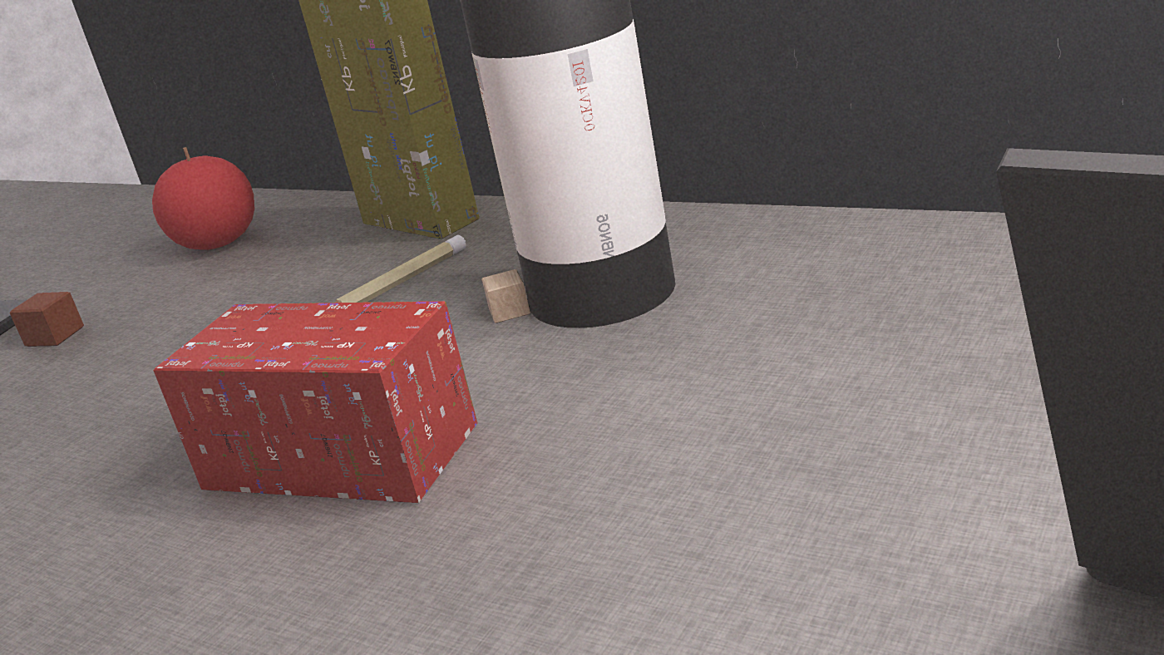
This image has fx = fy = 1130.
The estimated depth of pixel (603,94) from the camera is 58.1 cm.
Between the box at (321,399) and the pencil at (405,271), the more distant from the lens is the pencil.
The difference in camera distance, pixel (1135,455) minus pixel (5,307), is -49.4 cm.
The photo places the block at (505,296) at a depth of 65.6 cm.
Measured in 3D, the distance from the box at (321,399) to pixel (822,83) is 54.8 cm.
